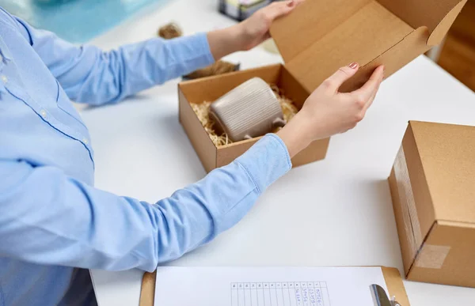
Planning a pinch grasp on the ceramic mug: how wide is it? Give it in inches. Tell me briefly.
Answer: Measured across, the ceramic mug comes to 3.1 inches.
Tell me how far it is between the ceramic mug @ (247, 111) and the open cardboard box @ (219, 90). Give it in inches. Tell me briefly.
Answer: The 3D distance between the ceramic mug @ (247, 111) and the open cardboard box @ (219, 90) comes to 3.5 inches.
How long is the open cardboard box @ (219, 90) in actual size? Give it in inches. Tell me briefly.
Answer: The length of the open cardboard box @ (219, 90) is about 8.9 inches.
